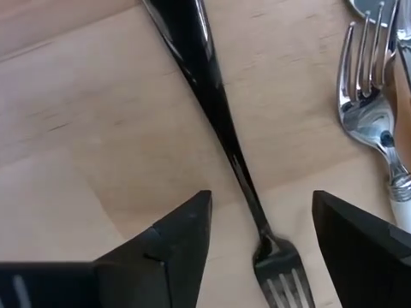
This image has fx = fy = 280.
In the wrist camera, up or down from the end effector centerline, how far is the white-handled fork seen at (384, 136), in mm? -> A correction of 26 millimetres up.
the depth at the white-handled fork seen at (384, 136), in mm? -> 108 millimetres, roughly.
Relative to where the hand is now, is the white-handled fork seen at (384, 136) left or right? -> Right for the white-handled fork seen at (384, 136).
